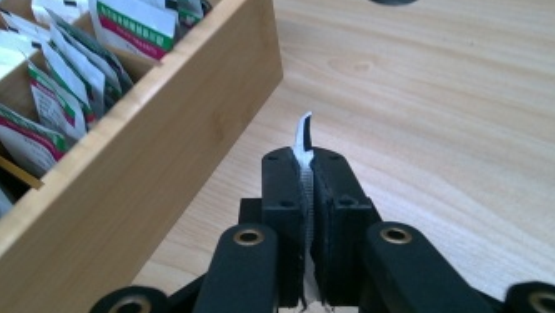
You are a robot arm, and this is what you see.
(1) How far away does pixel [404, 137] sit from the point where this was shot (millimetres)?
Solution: About 211 mm.
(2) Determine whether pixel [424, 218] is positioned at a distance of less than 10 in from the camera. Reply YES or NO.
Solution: YES.
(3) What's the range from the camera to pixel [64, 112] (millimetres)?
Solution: About 152 mm.
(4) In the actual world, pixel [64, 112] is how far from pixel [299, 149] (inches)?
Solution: About 4.2 in.
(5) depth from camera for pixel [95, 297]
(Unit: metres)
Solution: About 0.163 m.
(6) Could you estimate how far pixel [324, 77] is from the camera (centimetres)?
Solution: About 24.7 cm.
